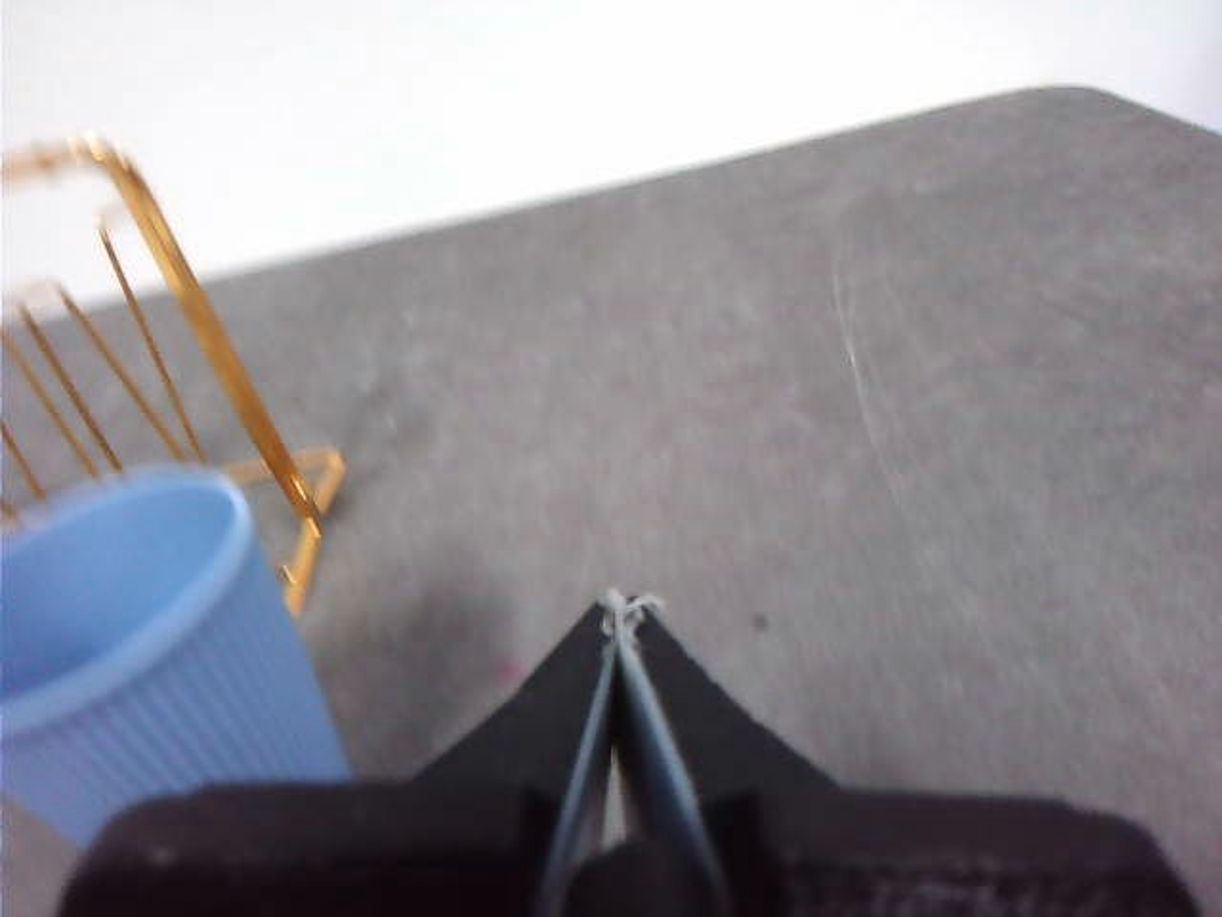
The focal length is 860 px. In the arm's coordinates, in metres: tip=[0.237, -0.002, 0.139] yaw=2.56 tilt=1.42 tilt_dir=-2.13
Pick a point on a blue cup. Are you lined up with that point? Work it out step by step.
Blue cup: pixel (159, 677)
Spot straight below the gripper: below the image
Offset right in the image ≈ -0.107 m
Offset up in the image ≈ 0.045 m
Image right, in the arm's axes = (cos(yaw), sin(yaw)) = (cos(2.56), sin(2.56)) = (-0.836, 0.549)
Image up, in the arm's axes = (-sin(yaw), cos(yaw)) = (-0.549, -0.836)
Move = offset right × image right + offset up × image up = -0.107 × (-0.836, 0.549) + 0.045 × (-0.549, -0.836) = (0.065, -0.096) m
New position = tip + move = (0.237, -0.002) + (0.065, -0.096) = (0.302, -0.098) m
Distance to move = √(0.065² + (-0.096)²) = 0.116 m
Lined up (within 0.02 m)? 0.116 ≥ 0.02, so no
